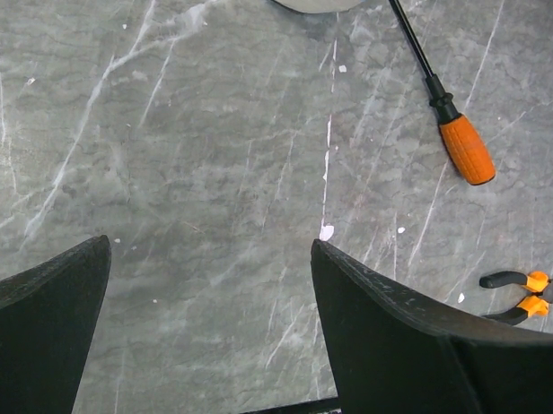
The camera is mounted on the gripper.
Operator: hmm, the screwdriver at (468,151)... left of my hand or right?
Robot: Right, I think.
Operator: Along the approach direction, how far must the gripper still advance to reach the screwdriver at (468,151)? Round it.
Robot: 0.16 m in the pointing direction.
